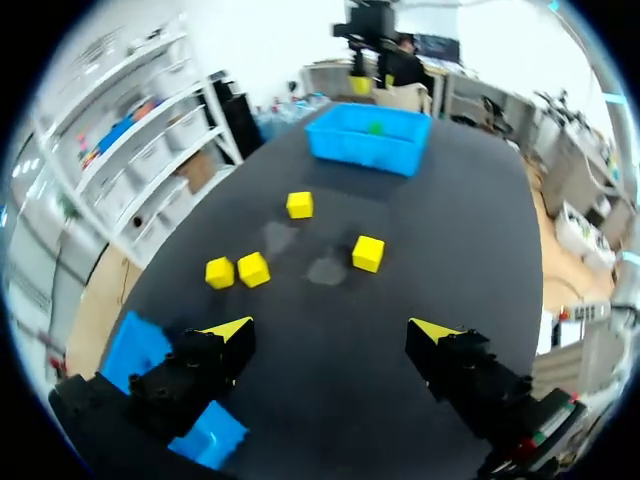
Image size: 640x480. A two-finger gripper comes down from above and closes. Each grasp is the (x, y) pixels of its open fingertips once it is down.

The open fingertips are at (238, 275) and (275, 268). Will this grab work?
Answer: Yes

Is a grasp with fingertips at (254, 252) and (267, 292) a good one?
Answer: Yes

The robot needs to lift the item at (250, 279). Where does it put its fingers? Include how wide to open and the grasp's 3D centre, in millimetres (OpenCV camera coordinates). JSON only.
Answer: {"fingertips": [[240, 280], [274, 264]], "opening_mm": 56, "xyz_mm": [-101, 39, 278]}

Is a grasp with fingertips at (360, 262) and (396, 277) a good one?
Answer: No

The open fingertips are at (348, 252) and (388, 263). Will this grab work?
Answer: Yes

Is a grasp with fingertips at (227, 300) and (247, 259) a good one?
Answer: No

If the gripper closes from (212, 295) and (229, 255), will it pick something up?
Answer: Yes

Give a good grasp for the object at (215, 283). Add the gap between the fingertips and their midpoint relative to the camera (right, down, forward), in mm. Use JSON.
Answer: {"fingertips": [[220, 298], [226, 254]], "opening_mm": 76, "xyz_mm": [-158, 45, 283]}

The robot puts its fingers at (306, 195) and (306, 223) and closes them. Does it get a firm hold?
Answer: Yes

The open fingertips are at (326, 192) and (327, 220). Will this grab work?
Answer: No

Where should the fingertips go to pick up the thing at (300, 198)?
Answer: [[286, 211], [318, 207]]

